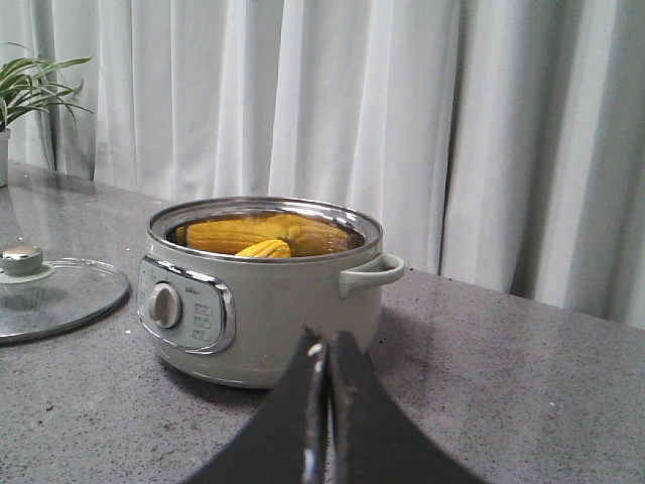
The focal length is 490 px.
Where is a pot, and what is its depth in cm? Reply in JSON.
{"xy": [225, 317], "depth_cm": 40.8}
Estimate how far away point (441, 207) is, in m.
0.76
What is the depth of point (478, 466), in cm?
37.8
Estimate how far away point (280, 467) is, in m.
0.07
